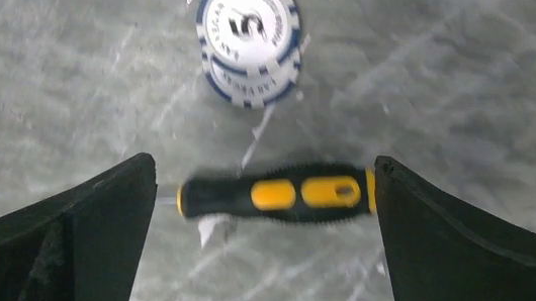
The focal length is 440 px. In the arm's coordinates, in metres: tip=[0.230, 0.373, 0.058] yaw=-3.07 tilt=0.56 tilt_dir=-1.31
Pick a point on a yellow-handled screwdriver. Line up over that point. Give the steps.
Yellow-handled screwdriver: at (278, 193)
Where the gripper would land: (278, 121)
Offset right in the image ≈ 0.002 m
Offset up in the image ≈ -0.022 m
Image right, in the arm's axes = (cos(yaw), sin(yaw)) = (cos(-3.07), sin(-3.07)) = (-0.997, -0.072)
Image up, in the arm's axes = (-sin(yaw), cos(yaw)) = (0.072, -0.997)
Move = offset right × image right + offset up × image up = 0.002 × (-0.997, -0.072) + (-0.022) × (0.072, -0.997) = (-0.004, 0.022) m
New position = tip + move = (0.230, 0.373) + (-0.004, 0.022) = (0.226, 0.395) m
Distance to move = √((-0.004)² + 0.022²) = 0.022 m
Already lined up (within 0.02 m)? 0.022 ≥ 0.02, so no
